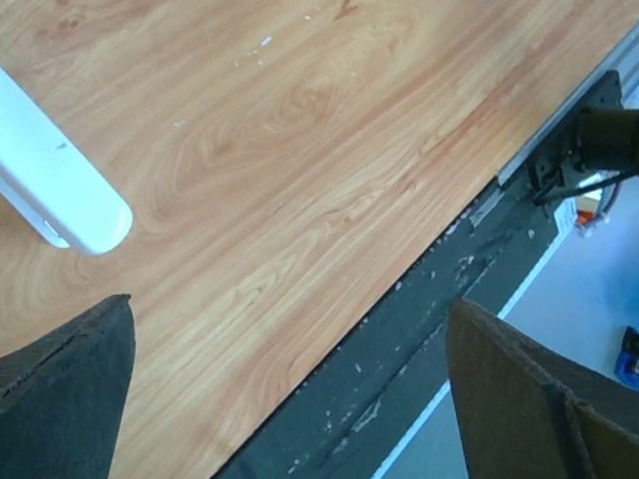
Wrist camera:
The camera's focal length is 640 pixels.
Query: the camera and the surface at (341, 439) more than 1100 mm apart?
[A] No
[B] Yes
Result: [A]
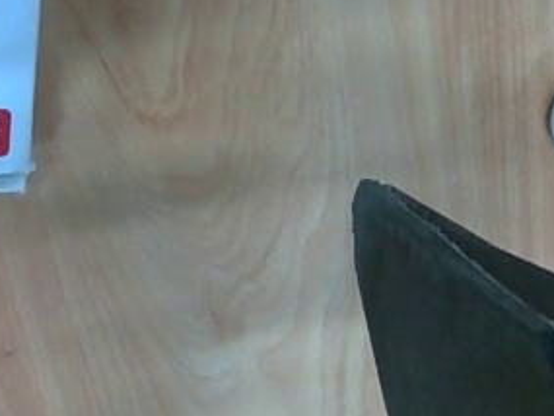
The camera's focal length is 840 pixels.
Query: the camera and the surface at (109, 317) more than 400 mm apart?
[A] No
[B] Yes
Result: [A]
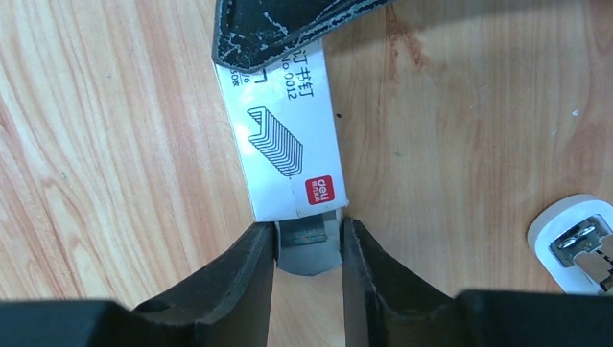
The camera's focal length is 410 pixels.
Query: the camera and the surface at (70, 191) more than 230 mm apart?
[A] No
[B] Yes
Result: [A]
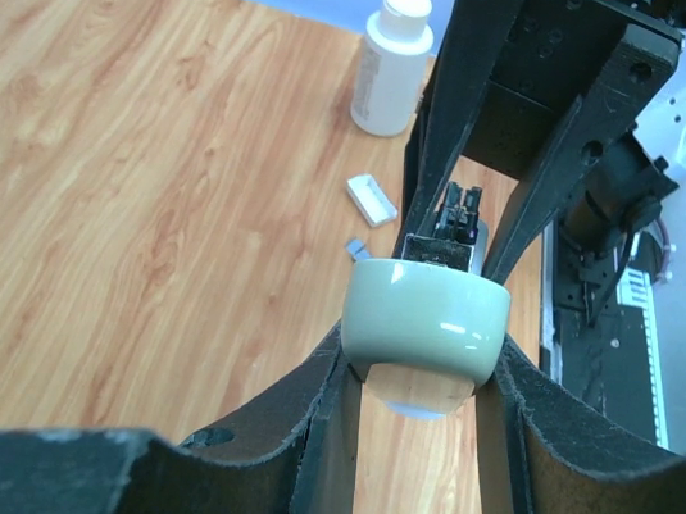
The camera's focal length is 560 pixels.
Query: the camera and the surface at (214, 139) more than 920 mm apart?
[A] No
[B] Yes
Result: [A]
